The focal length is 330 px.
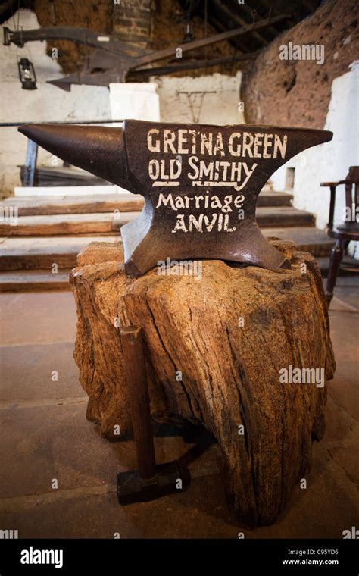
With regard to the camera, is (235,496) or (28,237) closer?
(235,496)

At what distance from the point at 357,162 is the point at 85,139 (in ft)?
11.1

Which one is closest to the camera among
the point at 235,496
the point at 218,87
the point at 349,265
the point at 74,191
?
the point at 235,496

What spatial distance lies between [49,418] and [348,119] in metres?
4.09

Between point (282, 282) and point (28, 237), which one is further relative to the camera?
point (28, 237)

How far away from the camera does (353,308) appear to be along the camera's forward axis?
112 inches

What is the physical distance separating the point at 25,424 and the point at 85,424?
0.30m

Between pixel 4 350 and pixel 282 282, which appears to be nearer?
pixel 282 282

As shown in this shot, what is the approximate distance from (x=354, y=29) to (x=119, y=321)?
4023mm

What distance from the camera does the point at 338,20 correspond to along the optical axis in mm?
3559

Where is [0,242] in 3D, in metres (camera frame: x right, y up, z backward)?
(-2.21, 0.56, -4.04)

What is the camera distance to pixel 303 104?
4.47 m

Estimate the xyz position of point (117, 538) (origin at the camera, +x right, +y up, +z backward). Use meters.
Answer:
(-0.21, -0.85, -1.11)

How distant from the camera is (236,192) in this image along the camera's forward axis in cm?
141

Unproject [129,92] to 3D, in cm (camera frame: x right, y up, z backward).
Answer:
(-80, 317, -530)

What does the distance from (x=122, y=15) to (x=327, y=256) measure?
574 centimetres

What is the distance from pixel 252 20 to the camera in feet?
19.3

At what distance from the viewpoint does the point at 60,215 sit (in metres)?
4.67

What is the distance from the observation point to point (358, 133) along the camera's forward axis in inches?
139

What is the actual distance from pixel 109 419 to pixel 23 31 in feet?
22.6

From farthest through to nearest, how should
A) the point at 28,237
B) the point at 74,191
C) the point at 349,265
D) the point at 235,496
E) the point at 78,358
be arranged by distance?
the point at 74,191 > the point at 28,237 > the point at 349,265 > the point at 78,358 > the point at 235,496

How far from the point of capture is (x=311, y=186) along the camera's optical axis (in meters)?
4.48

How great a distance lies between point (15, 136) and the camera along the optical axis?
6.98 metres
